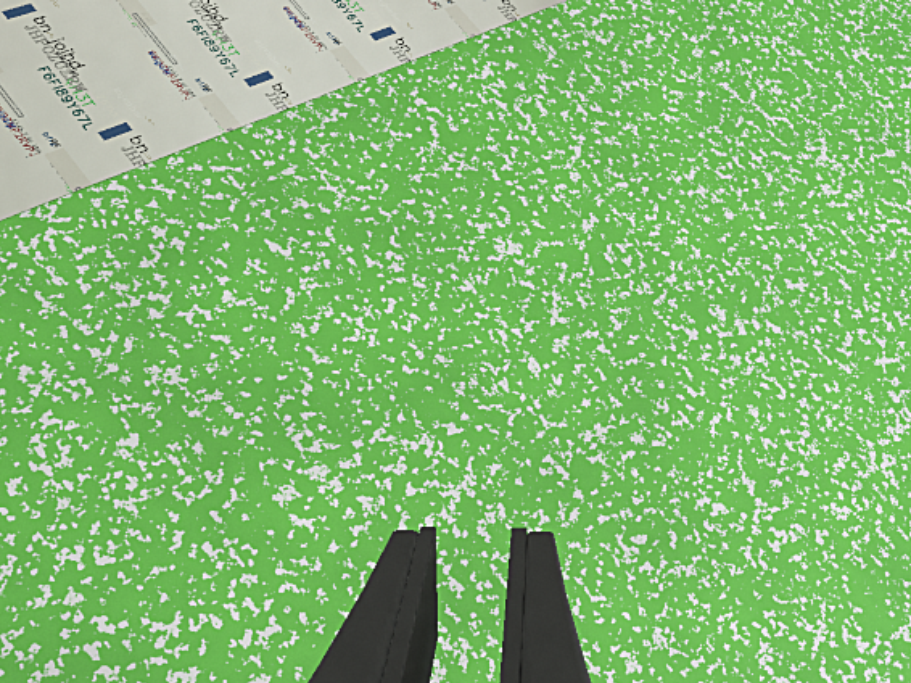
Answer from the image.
- Tool tip moves 70 centimeters along its heading. Still short of the surface at (153,643) afterwards?
- No
- Could you estimate how far the surface at (171,612) is from the fingertips of the gripper? Answer in a sentence.
- The gap is 39.0 centimeters.
- Is the surface at (153,643) positioned to the left or right of the gripper in this frame? Answer in a sentence.
- It's left for the surface at (153,643).
